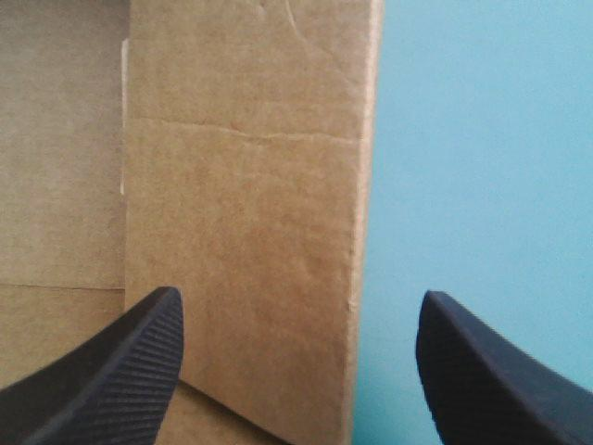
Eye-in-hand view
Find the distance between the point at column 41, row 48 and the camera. About 29.1 cm
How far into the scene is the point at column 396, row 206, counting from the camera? About 25.1 cm
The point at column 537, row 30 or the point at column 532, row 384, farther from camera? The point at column 537, row 30
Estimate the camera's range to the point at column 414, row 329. About 22.7 cm
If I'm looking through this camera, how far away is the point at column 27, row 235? About 24.7 cm
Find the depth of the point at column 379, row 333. About 22.6 cm
